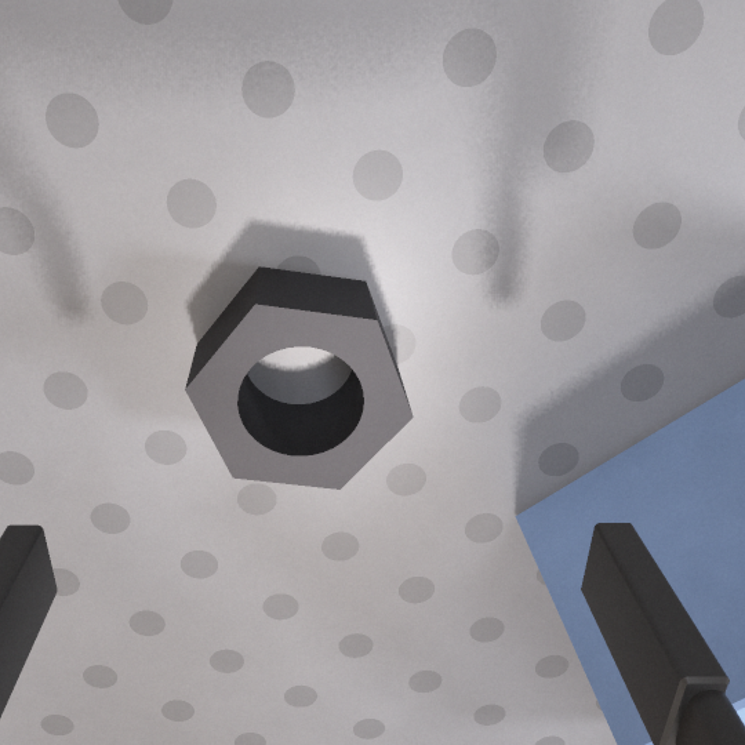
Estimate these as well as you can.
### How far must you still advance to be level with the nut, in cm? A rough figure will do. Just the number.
4

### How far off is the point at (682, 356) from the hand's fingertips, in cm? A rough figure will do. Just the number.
10

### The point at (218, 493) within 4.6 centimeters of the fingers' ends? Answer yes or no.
no

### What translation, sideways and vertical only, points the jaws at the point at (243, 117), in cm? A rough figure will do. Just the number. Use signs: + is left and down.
+1, -6

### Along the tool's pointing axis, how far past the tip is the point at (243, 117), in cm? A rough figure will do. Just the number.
5

